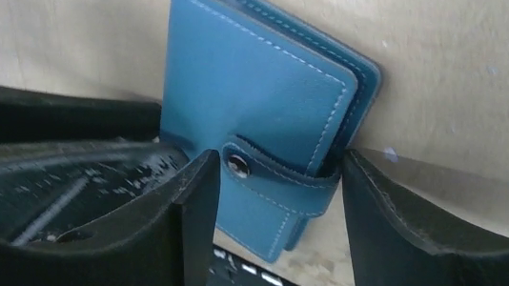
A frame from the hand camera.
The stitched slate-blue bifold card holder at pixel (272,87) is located twenty-nine millimetres from the end effector's fingertips.
